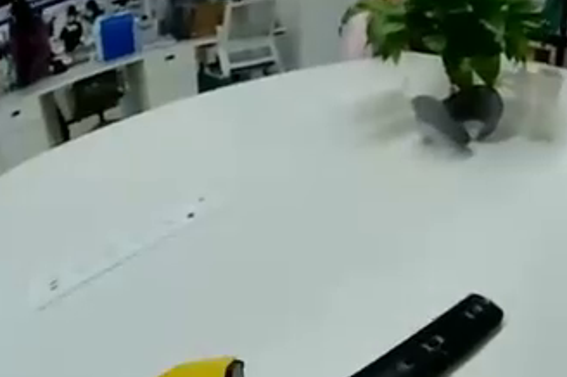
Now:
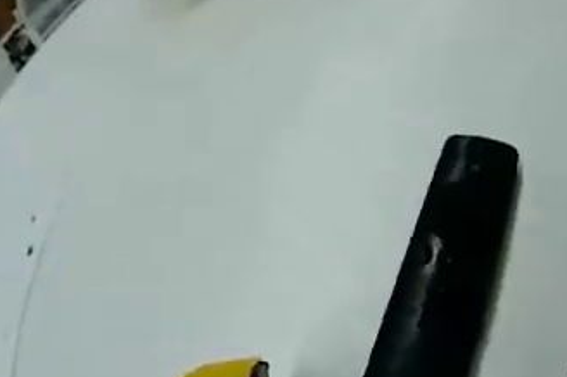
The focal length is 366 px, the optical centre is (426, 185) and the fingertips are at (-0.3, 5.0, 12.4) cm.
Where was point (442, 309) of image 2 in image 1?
[419, 370]
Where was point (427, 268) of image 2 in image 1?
[428, 347]
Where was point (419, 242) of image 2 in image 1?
[425, 334]
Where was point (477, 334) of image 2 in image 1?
out of view
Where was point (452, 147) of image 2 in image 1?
[468, 299]
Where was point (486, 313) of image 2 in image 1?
out of view
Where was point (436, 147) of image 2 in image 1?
[463, 296]
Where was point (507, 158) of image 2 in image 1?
[496, 315]
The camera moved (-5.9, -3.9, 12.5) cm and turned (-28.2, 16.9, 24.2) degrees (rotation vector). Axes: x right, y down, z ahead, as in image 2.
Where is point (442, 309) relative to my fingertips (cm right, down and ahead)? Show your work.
Same point in image 1: (419, 370)
Lens distortion: too large to triangulate
Depth by eye ≈ 13.1 cm
Right of the camera ≈ 0.6 cm
Down from the camera ≈ 4.6 cm
Offset = (right, down, depth) − fingertips = (0.6, 4.6, 13.1) − (-0.3, 5.0, 12.4) = (0.9, -0.4, 0.7) cm
Would closing now pinch that exact spot? maybe
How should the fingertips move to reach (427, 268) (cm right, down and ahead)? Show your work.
Same point in image 1: (428, 347)
Lens distortion: too large to triangulate
Depth by eye ≈ 14.1 cm
Right of the camera = (x − centre x) × depth ÷ focal length = (427 − 426) × 14.1 ÷ 366 = 0.0 cm
Down from the camera = (y − centre y) × depth ÷ focal length = (268 − 185) × 14.1 ÷ 366 = 3.2 cm
Offset = (right, down, depth) − fingertips = (0.0, 3.2, 14.1) − (-0.3, 5.0, 12.4) = (0.3, -1.8, 1.7) cm
Would closing now pinch that exact spot? no
